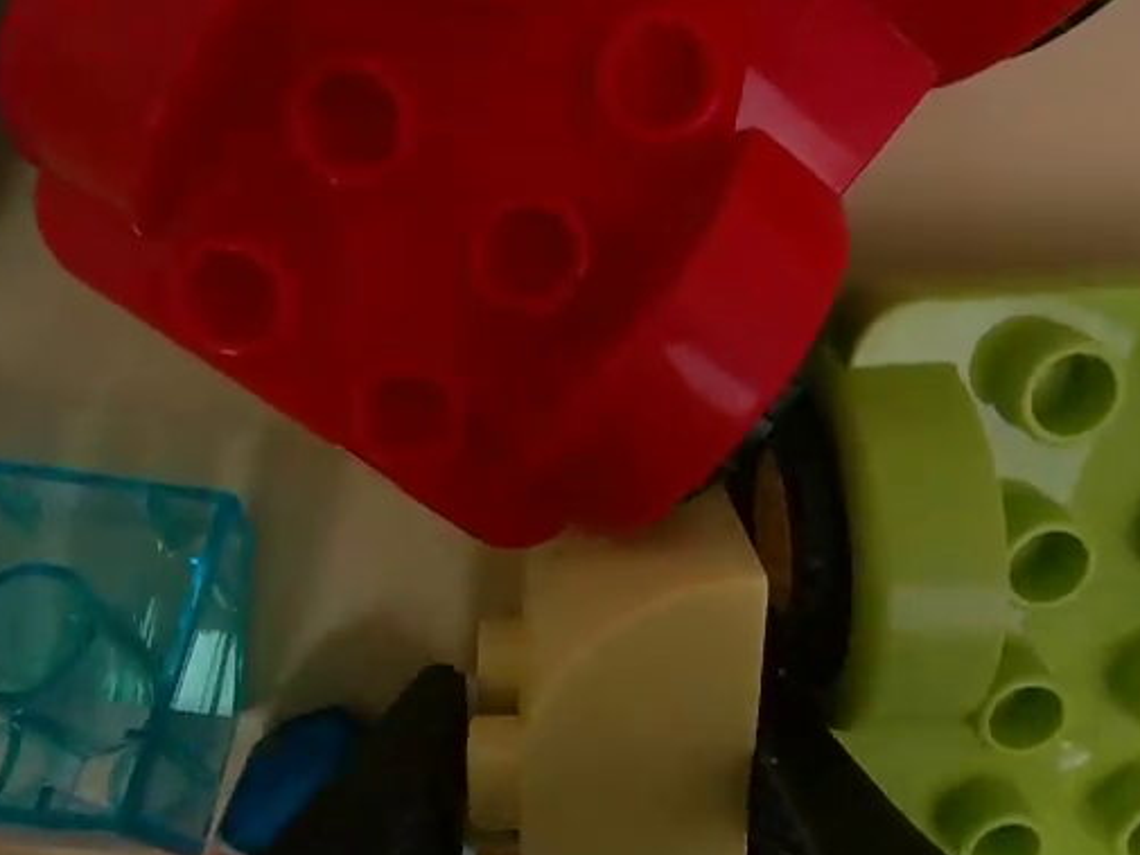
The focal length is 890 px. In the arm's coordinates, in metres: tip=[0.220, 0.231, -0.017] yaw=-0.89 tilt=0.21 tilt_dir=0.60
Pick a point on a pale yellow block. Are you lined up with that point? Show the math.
Pale yellow block: at (642, 718)
Going straight down, the gripper lands at: (586, 704)
Offset right in the picture: about 0.004 m
Offset up in the picture: about 0.012 m
Picture right, in the arm's axes = (cos(yaw), sin(yaw)) = (cos(-0.89), sin(-0.89)) = (0.629, -0.777)
Picture up, in the arm's axes = (-sin(yaw), cos(yaw)) = (0.777, 0.629)
Move = offset right * picture right + offset up * picture up = 0.004 * (0.629, -0.777) + 0.012 * (0.777, 0.629) = (0.012, 0.004) m
New position = tip + move = (0.220, 0.231) + (0.012, 0.004) = (0.232, 0.235) m
Length of the move = sqrt(0.012^2 + 0.004^2) = 0.013 m
Lined up (within 0.02 m)? 0.013 < 0.02, so yes
